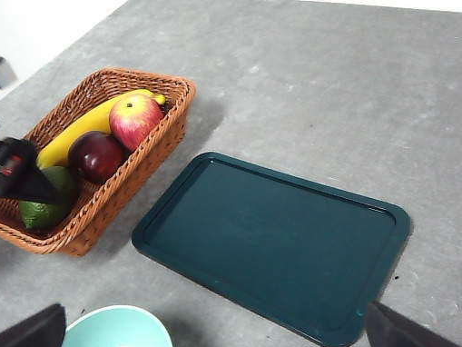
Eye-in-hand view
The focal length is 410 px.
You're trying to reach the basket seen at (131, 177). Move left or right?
left
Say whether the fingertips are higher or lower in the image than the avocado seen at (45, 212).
lower
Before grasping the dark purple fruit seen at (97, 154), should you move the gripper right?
no
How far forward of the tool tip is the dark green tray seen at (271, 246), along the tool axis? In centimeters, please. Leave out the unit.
27.6
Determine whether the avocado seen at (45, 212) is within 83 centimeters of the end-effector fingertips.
yes
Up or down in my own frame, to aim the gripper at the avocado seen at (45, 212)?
down
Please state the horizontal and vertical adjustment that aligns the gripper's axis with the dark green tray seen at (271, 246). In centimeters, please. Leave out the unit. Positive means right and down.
[5.8, 10.9]
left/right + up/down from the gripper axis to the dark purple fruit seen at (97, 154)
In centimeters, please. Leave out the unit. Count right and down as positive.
[-14.1, 3.6]
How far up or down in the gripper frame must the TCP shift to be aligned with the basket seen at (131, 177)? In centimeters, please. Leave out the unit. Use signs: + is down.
6.0
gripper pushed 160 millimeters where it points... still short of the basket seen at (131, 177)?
yes
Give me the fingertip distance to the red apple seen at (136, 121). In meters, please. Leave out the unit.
0.415
